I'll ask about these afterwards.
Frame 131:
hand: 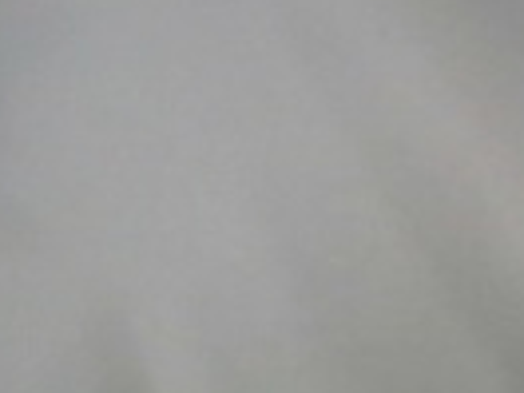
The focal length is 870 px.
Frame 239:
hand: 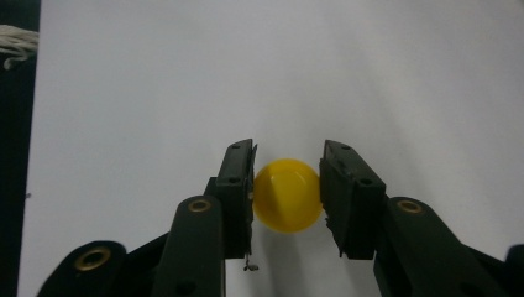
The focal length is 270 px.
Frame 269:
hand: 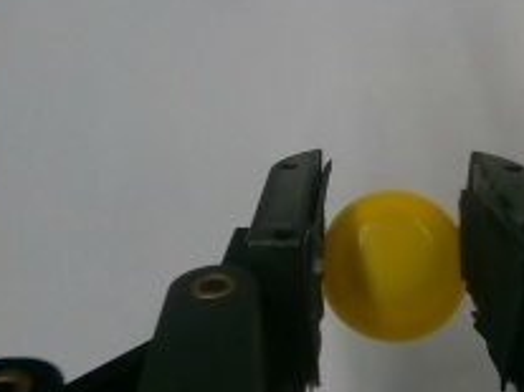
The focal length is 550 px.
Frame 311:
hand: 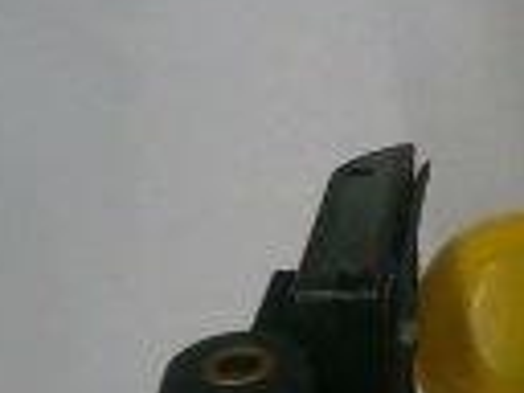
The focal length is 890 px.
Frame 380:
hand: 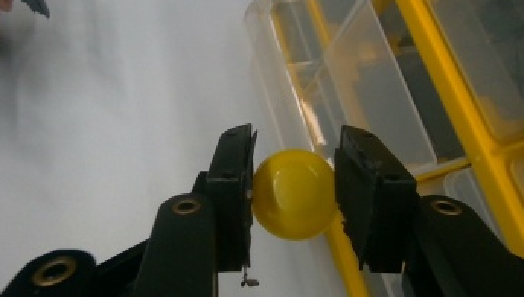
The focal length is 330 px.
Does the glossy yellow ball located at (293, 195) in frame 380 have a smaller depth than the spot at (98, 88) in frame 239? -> Yep
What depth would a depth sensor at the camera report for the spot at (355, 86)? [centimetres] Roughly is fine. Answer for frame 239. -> Roughly 17 cm
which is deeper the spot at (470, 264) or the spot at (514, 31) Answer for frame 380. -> The spot at (514, 31)
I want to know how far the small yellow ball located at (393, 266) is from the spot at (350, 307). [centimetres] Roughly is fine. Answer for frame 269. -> Roughly 1 cm
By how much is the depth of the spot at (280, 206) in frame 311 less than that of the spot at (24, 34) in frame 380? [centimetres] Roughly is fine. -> 7 cm
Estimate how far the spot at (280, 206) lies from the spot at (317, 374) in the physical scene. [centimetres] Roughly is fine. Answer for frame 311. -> Roughly 21 cm
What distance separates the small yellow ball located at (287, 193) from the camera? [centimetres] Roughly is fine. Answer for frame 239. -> Roughly 8 cm
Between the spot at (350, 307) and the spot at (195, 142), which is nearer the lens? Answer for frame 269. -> The spot at (350, 307)
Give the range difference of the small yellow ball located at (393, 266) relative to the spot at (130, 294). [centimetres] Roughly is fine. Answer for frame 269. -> Roughly -11 cm
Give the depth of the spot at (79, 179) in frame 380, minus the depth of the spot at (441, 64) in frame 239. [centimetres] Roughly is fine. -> 15 cm
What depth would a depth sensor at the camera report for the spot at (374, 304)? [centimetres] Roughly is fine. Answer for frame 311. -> Roughly 7 cm
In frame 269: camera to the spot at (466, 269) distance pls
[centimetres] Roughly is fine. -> Roughly 9 cm
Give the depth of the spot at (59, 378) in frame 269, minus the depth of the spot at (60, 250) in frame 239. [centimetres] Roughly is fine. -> -6 cm
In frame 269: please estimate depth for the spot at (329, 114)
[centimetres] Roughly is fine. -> Roughly 20 cm
